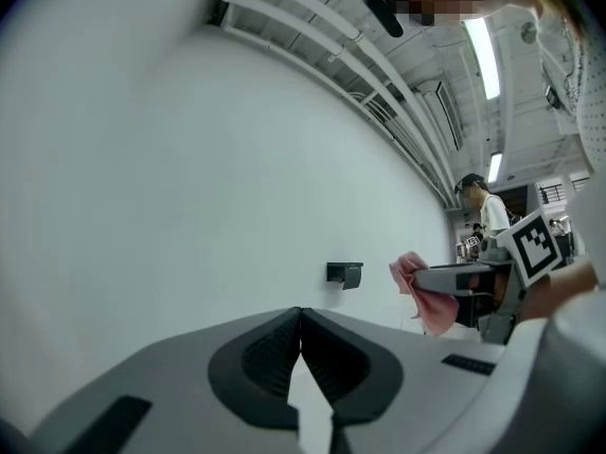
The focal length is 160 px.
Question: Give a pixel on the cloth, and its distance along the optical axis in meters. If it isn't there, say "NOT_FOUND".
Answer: (423,293), 0.166 metres

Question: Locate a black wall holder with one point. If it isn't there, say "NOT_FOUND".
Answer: (345,274)

